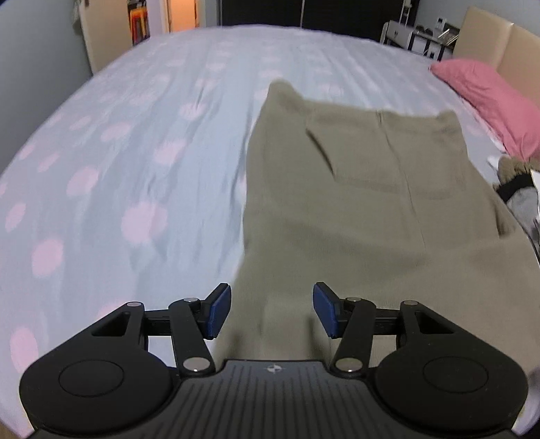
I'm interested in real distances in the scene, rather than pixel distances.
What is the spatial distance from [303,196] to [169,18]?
126.31 inches

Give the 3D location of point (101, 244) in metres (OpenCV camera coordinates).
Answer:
(-0.228, 0.032, 0.299)

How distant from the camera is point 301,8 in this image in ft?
5.096

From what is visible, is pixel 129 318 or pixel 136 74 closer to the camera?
pixel 129 318

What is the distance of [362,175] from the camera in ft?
1.217

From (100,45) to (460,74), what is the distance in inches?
83.60

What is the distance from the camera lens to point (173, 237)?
0.314 metres

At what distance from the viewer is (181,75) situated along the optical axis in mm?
625

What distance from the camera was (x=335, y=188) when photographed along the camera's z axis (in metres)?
0.349

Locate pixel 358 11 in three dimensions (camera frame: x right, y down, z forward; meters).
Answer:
(0.698, -1.691, 1.513)

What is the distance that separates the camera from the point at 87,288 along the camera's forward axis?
261 millimetres

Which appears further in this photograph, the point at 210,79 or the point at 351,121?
the point at 210,79

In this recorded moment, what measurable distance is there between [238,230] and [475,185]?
0.449 m

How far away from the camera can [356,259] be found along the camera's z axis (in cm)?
27.6

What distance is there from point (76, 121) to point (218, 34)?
793 mm

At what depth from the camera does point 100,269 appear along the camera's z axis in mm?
278

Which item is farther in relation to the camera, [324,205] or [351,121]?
[351,121]

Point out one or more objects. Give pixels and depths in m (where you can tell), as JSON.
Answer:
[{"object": "pink pillow", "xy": [495, 98]}, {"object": "bed sheet", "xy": [115, 176], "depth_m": 0.375}]
